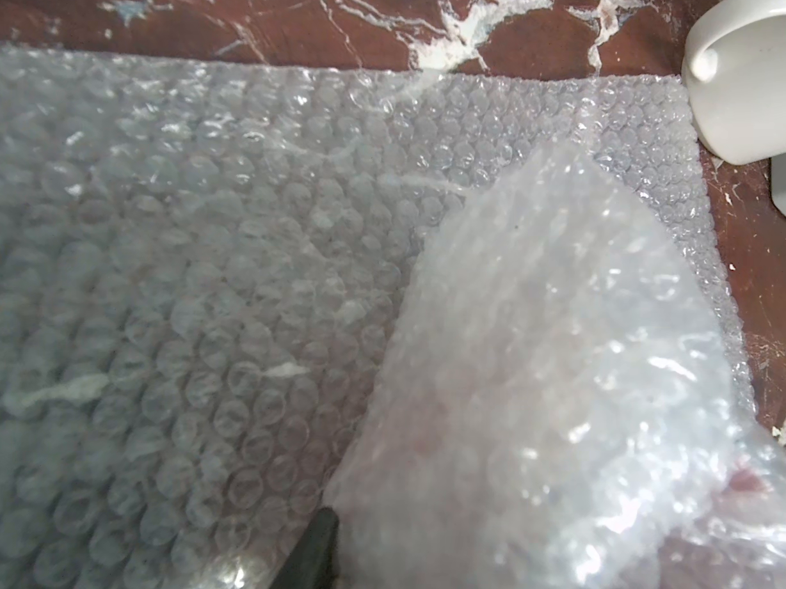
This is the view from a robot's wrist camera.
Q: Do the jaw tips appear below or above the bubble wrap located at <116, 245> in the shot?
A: Below.
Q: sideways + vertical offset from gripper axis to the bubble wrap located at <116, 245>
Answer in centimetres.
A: 8 cm left, then 4 cm up.
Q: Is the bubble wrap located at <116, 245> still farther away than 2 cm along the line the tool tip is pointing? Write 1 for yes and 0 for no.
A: 1
